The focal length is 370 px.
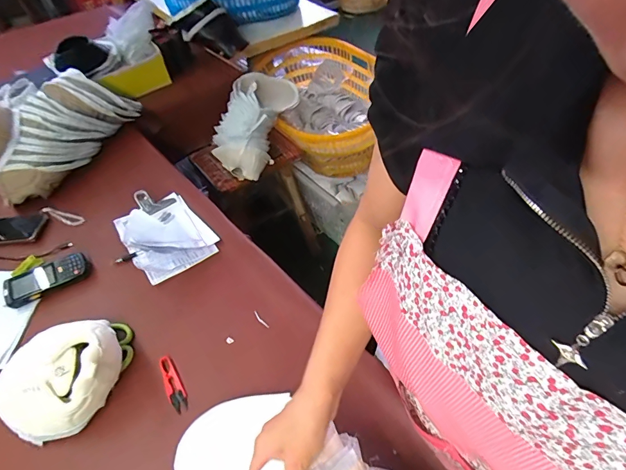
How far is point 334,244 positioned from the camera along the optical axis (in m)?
1.685

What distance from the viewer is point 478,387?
0.813ft

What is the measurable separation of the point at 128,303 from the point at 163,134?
64.0 centimetres

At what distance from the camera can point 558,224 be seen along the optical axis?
183 mm

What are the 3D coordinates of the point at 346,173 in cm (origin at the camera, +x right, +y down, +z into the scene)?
(13.1, -23.5, 143.4)

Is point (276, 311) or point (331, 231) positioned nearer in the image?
point (276, 311)

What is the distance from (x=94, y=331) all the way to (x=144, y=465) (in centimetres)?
21.9

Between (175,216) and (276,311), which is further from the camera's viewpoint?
(175,216)

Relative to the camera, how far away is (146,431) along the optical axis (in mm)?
599

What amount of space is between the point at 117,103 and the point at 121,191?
23.5 centimetres

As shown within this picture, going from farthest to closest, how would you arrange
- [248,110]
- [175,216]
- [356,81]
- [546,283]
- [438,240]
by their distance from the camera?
[356,81]
[248,110]
[175,216]
[438,240]
[546,283]

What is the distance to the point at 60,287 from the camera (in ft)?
2.491

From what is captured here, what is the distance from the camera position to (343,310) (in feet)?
1.443

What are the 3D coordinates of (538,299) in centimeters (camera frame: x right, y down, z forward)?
(12.4, 3.5, 19.9)

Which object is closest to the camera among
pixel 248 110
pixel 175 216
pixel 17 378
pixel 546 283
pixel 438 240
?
pixel 546 283

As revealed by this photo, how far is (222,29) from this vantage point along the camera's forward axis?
1.197 meters

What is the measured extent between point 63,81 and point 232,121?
429mm

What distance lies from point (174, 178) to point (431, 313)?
3.500 feet

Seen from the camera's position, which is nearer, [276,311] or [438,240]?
[438,240]

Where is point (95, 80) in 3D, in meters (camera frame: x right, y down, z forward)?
(-0.616, -0.440, 1.095)

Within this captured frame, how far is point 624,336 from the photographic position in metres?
0.172

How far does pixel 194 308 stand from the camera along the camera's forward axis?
72.3cm

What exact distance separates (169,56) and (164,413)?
3.420 feet
